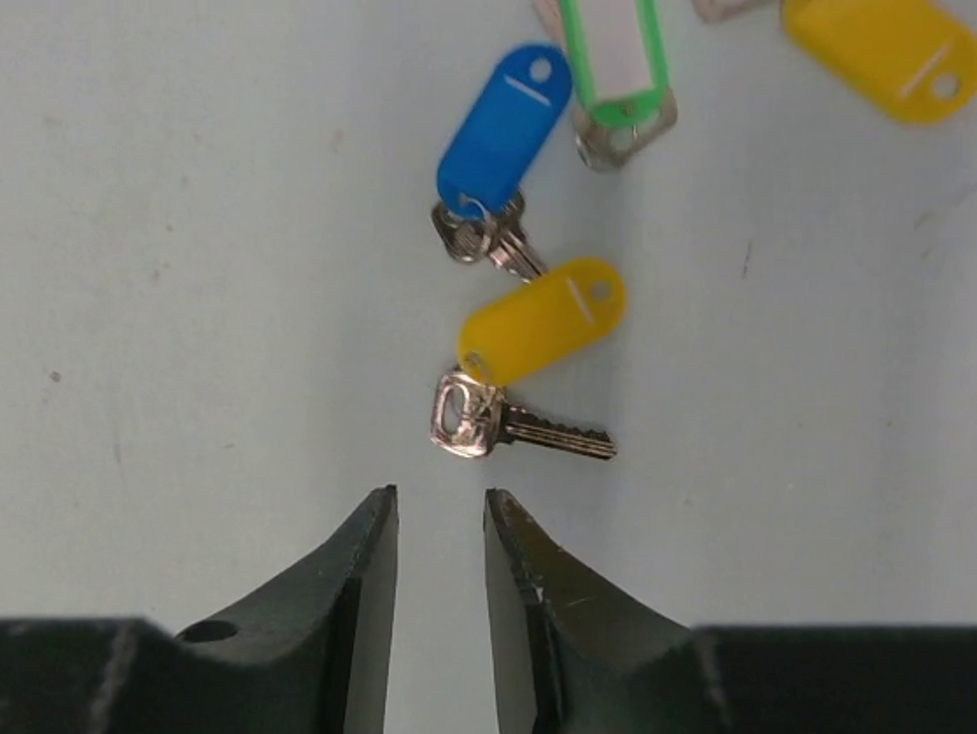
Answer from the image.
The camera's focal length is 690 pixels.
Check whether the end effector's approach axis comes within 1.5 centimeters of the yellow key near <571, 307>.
No

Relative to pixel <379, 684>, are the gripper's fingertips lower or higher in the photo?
Higher

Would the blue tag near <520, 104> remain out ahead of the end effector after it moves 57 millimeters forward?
Yes

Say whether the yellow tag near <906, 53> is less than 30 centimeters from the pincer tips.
Yes

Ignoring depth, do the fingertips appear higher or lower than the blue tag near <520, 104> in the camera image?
Lower

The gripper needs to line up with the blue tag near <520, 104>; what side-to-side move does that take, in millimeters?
21 millimeters to the right

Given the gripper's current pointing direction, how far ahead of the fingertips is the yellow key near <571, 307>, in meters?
About 0.061 meters

